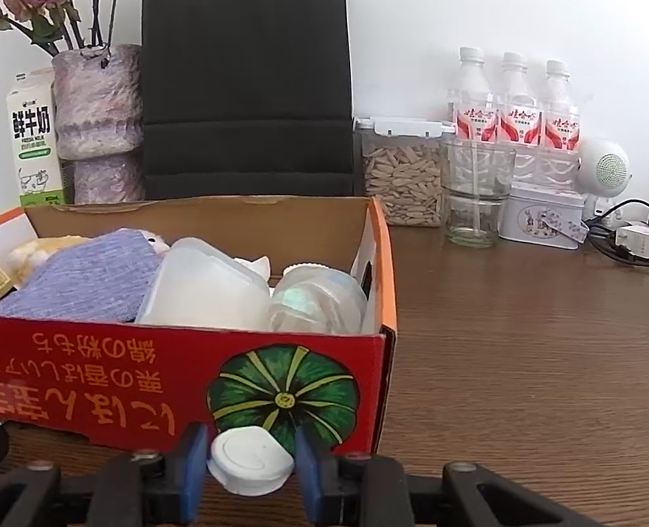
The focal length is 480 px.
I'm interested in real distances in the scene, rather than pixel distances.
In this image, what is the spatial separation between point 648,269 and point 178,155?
578mm

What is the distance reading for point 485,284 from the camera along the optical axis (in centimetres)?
41.3

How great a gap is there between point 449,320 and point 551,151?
1.221 ft

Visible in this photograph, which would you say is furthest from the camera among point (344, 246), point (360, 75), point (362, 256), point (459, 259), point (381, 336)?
point (360, 75)

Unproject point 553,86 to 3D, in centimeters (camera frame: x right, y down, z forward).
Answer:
(31.5, -24.3, 57.4)

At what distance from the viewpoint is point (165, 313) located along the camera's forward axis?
0.200 m

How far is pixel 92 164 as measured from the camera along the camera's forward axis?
1.902 ft

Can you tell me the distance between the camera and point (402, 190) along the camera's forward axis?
1.850 ft

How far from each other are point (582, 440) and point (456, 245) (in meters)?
0.320

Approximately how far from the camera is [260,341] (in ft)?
0.555

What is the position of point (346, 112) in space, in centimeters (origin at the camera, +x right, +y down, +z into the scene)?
(2.8, -16.9, 52.8)

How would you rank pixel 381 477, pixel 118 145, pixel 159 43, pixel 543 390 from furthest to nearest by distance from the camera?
pixel 118 145 → pixel 159 43 → pixel 543 390 → pixel 381 477

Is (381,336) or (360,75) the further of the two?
(360,75)

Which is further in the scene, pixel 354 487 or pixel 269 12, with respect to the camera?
pixel 269 12

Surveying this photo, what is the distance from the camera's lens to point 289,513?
17.4 centimetres

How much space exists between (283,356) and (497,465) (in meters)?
0.117

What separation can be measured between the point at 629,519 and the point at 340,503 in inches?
6.61

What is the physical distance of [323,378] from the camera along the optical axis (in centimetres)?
17.4

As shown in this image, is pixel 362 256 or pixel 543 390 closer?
pixel 543 390

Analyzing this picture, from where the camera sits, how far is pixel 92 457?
0.194 m

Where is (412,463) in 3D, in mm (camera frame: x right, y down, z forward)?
(42, 89, 204)

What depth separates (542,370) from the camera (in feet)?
0.919

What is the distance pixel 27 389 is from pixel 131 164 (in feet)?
1.552
